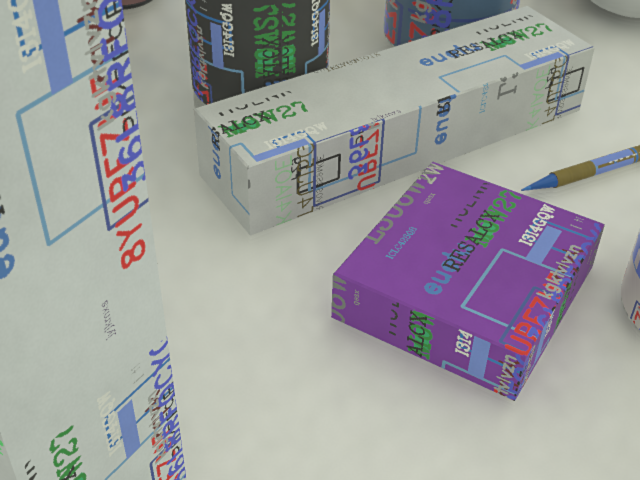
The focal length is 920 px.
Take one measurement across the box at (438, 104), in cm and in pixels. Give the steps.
Physical size ≈ 20.0 cm
Edge pixels: (202, 178), (591, 58)
Size in the image = √((591 - 202)² + (178 - 58)²) = 407 px
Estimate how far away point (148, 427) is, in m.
0.27
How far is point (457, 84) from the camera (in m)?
0.42
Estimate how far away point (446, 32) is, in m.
0.46
